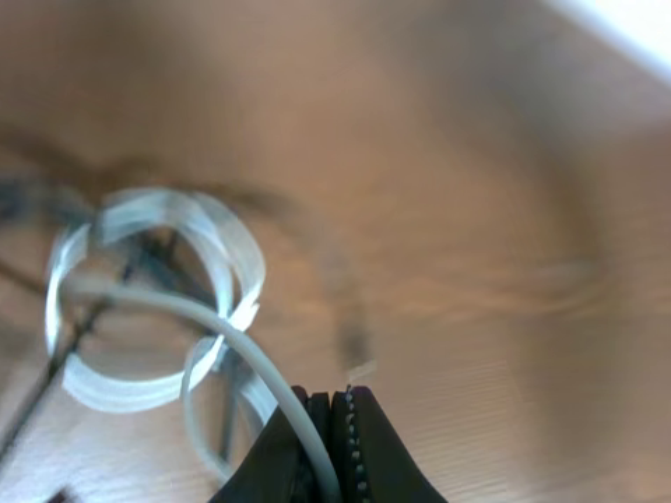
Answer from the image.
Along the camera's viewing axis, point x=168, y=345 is 0.238 meters out.
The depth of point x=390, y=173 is 0.336 meters.
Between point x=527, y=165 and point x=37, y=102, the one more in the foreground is point x=37, y=102.
